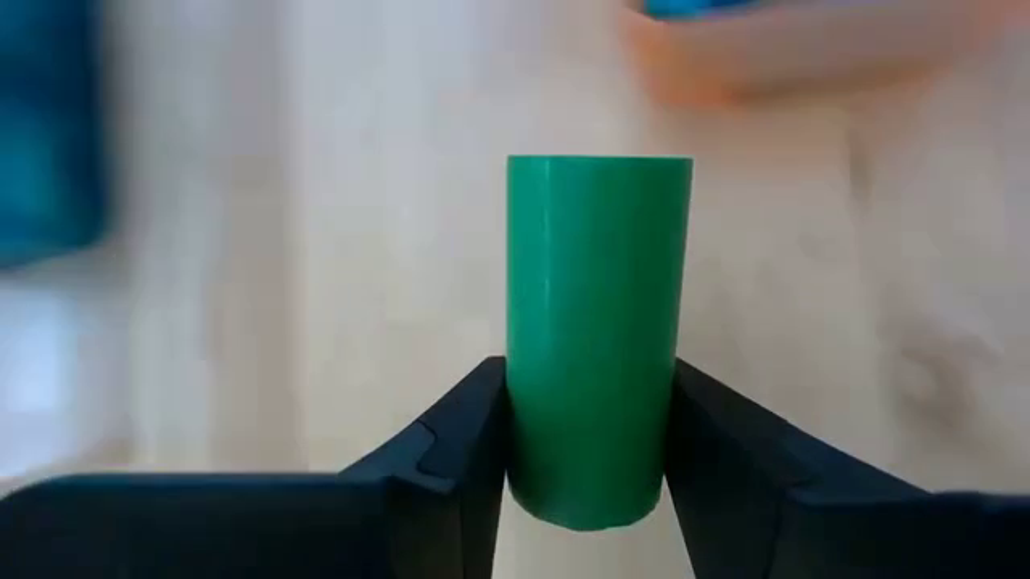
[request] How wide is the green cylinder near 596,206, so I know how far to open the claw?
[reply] 2.8cm.
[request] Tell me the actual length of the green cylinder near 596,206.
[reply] 6.1cm.
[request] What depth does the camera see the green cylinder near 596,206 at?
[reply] 7.5cm.
